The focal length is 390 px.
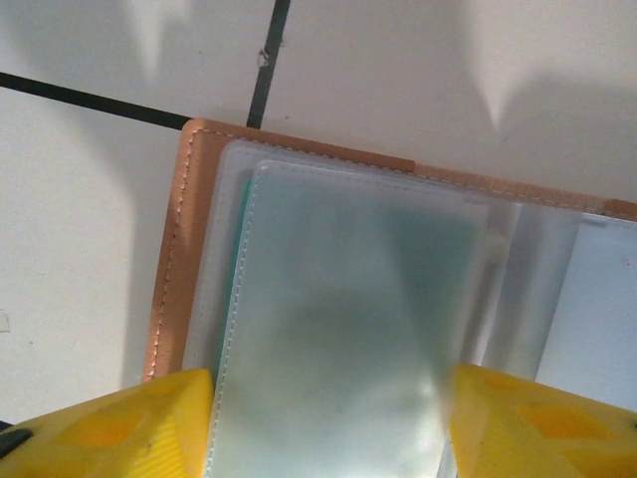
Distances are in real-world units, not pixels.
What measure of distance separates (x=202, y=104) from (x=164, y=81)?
0.012 meters

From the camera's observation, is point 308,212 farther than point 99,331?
No

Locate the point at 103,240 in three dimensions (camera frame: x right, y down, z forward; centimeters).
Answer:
(-6.1, -0.1, 11.0)

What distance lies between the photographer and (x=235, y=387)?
0.299 ft

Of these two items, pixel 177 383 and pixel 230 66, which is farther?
pixel 230 66

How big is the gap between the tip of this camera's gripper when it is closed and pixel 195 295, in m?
0.041

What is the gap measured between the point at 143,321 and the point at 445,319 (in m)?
0.081

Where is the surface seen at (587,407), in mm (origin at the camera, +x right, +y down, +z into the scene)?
(47, 29, 67)

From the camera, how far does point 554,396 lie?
71 mm

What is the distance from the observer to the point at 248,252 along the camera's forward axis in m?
0.089

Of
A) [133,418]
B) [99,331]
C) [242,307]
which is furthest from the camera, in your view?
[99,331]

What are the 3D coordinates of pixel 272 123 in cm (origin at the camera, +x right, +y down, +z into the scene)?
(-1.2, -3.1, 10.2)

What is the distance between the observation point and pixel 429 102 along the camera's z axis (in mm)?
97

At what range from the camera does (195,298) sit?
10.1cm

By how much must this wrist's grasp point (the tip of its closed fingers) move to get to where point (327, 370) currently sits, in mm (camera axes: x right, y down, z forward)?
(0, -5, -3)

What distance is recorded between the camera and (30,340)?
115 millimetres

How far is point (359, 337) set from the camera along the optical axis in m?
0.090

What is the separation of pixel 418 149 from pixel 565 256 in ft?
0.144

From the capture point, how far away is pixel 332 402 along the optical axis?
91 mm

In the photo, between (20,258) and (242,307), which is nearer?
(242,307)

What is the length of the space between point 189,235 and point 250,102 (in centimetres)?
3.8

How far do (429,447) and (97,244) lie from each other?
0.103 m

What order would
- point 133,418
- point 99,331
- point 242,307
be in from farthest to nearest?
point 99,331, point 242,307, point 133,418

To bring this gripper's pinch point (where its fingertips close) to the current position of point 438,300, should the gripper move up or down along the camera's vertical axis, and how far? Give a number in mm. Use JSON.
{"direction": "up", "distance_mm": 21}

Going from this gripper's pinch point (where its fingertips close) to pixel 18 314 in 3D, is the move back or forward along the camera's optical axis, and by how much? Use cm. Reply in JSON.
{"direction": "forward", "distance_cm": 2.2}

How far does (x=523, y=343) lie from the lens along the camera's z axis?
9.6cm

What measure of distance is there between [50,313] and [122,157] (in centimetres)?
5.0
